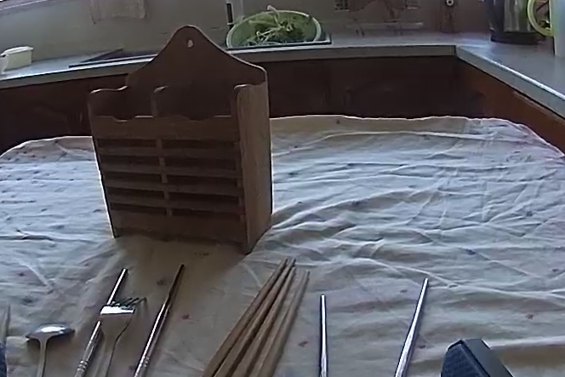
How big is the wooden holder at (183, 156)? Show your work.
True span ≈ 19.3 cm
Edge pixels: (174, 31), (185, 241)
Span in pixels = sqrt((185 - 174)^2 + (241 - 31)^2) = 210 px
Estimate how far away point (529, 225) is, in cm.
40.9
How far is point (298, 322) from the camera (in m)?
0.34
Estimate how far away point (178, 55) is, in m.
0.48
